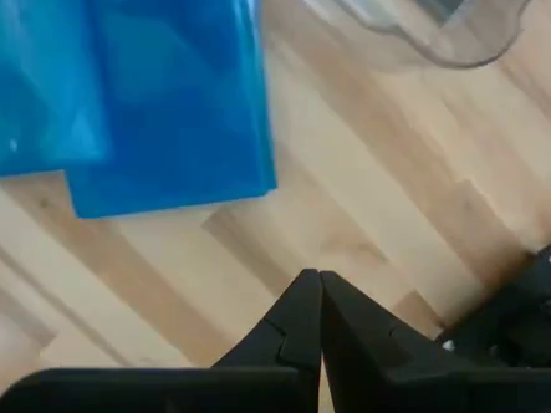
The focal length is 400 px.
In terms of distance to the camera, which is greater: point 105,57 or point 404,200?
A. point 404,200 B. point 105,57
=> A
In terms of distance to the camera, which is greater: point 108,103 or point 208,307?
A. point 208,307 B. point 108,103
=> A
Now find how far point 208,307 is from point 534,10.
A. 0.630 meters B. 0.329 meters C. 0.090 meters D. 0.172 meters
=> B
